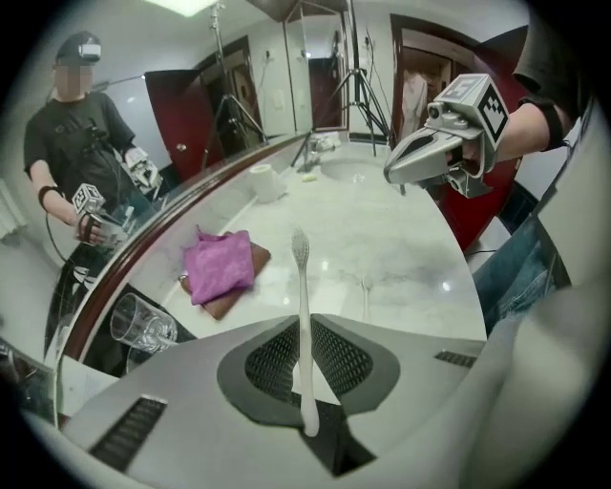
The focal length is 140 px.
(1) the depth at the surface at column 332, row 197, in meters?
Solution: 0.433 m.
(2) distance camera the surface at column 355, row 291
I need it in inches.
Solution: 8.7 in.
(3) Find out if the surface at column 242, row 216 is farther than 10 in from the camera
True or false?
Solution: True.
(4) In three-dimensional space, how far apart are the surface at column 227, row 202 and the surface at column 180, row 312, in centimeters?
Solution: 28.4 cm.
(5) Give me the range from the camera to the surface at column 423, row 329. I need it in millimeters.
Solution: 160 mm.
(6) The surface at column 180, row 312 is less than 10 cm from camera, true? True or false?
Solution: False.
